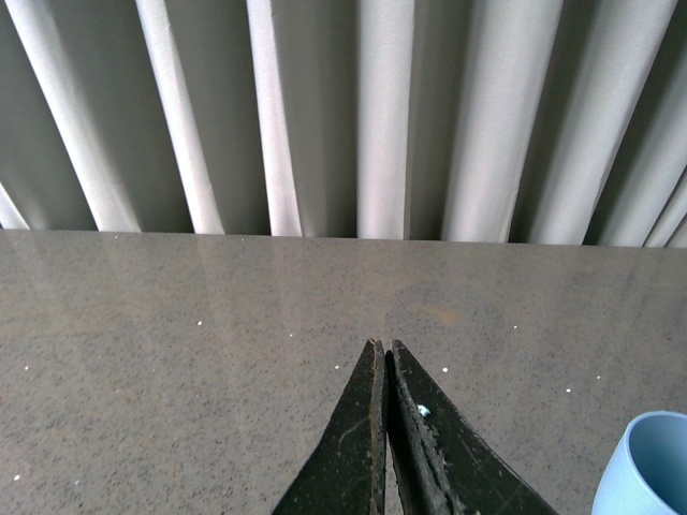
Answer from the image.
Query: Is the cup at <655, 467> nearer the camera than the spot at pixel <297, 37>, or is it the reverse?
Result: The cup at <655, 467>.
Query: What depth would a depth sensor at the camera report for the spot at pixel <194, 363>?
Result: 17.2 inches.
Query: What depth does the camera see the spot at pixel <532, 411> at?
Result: 15.3 inches.
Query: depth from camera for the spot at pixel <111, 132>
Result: 21.8 inches.
